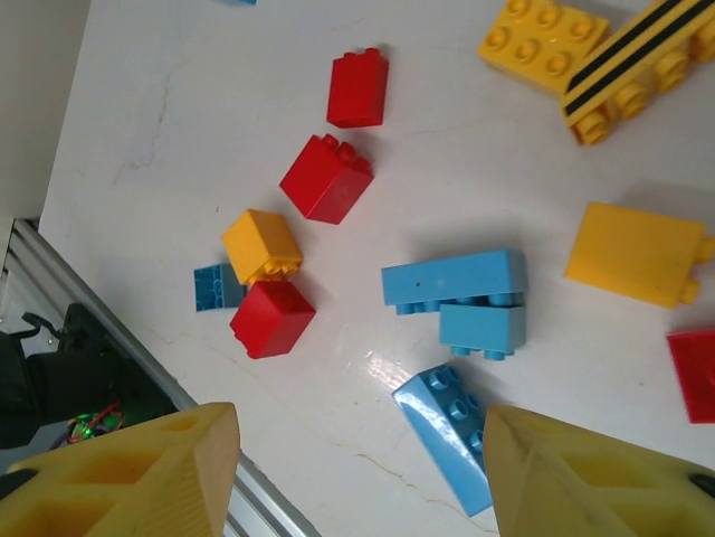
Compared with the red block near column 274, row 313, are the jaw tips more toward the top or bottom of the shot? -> bottom
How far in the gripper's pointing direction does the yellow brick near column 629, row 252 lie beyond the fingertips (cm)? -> about 7.9 centimetres
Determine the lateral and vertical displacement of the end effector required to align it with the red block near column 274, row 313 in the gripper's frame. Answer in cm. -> 5.1 centimetres to the left, then 7.0 centimetres down
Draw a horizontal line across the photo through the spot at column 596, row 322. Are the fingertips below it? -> yes
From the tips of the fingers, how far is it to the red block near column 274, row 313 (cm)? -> about 17.7 centimetres
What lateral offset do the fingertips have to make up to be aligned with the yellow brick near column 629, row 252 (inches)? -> 3.9 inches to the right
